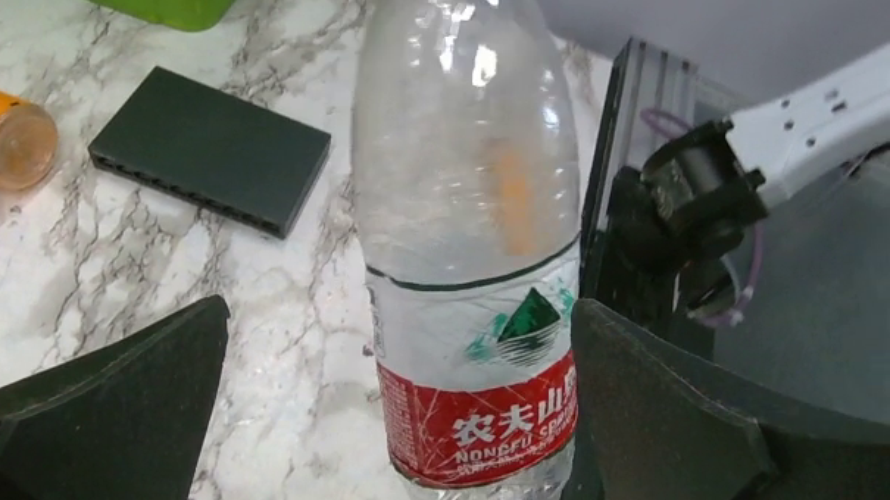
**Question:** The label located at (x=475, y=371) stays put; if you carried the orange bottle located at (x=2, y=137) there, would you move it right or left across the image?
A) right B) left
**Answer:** A) right

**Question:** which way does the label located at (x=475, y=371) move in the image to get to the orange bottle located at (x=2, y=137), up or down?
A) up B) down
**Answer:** A) up

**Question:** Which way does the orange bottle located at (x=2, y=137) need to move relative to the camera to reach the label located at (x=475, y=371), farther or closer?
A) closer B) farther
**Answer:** A) closer

